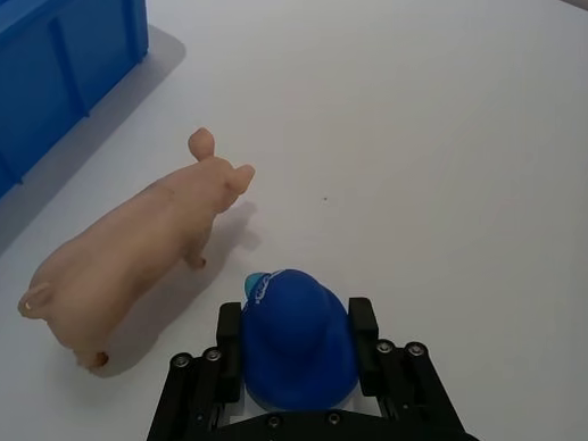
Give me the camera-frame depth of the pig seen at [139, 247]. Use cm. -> 14.2 centimetres.
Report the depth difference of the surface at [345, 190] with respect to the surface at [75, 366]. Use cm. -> 6.8 centimetres.
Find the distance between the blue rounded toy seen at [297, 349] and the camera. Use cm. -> 14.8 centimetres.
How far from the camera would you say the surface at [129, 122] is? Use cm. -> 22.5 centimetres.
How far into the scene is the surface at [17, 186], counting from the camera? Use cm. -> 19.4 centimetres.
